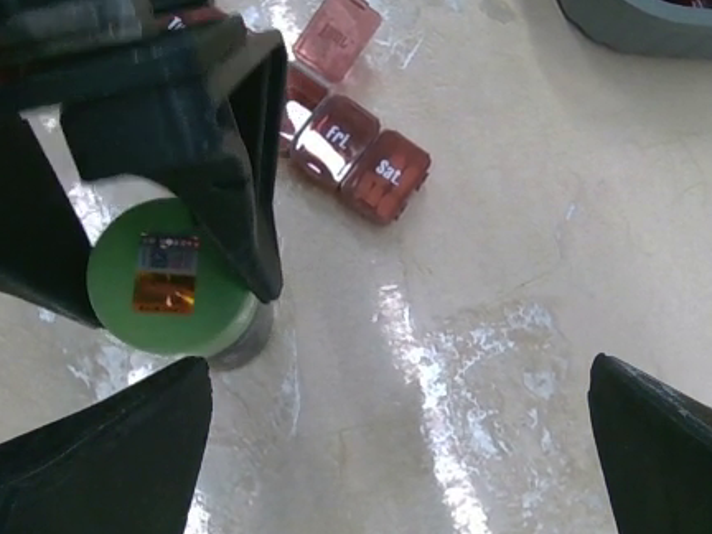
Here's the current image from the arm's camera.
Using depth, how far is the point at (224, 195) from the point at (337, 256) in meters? 0.158 meters
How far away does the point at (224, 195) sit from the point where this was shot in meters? 0.158 meters
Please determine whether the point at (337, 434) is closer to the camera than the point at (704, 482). no
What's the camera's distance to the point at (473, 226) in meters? 0.319 meters
